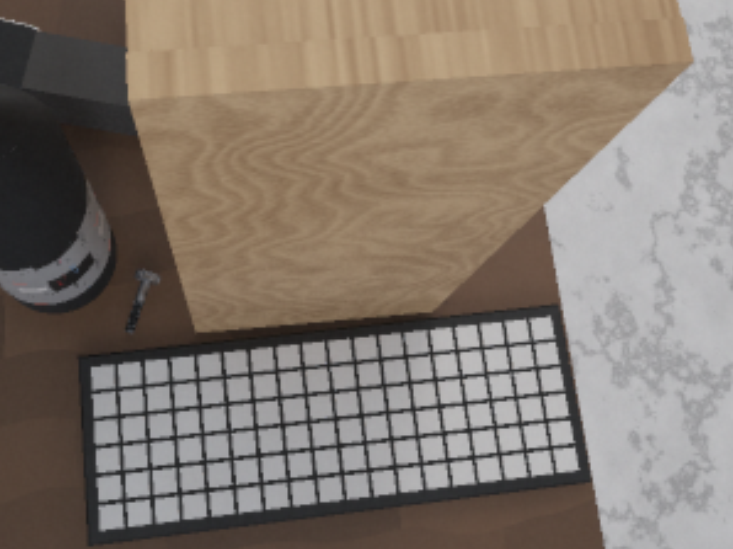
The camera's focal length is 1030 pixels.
<question>Which one's further back, the keyboard at (328, 422) or the point at (557, 151)?</question>
<answer>keyboard at (328, 422)</answer>
<question>What's the distance to the point at (412, 520) from the camera position in m?</question>
<answer>0.757</answer>
<question>What's the 3D distance the point at (269, 259) to the keyboard at (328, 422) in m?</question>
<answer>0.232</answer>
<question>Between the point at (412, 520) and the point at (562, 444), how far is it in m?</question>
<answer>0.121</answer>
<question>Let me know the depth of the point at (562, 444). Answer in m.</question>
<answer>0.764</answer>
<question>For this photo, is the point at (269, 259) or the point at (320, 363) closer to the camera?</question>
<answer>point at (269, 259)</answer>
<question>What's the range from the camera to the point at (362, 424) in m?</question>
<answer>0.753</answer>
<question>Can you measure the point at (557, 151) to the point at (362, 424) in m?</question>
<answer>0.385</answer>
